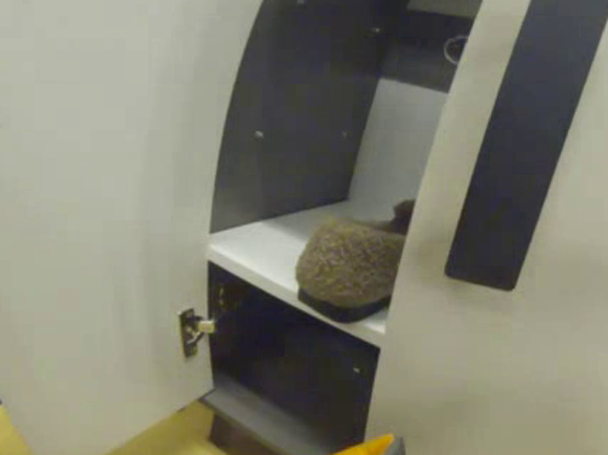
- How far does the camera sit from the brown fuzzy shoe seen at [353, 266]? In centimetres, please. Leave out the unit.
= 32.6
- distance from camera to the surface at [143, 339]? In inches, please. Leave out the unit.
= 16.3
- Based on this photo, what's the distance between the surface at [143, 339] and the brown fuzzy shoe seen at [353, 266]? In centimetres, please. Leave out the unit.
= 23.3
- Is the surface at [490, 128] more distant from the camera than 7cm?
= Yes
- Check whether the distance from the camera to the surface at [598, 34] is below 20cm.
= Yes
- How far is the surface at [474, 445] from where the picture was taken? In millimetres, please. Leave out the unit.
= 245
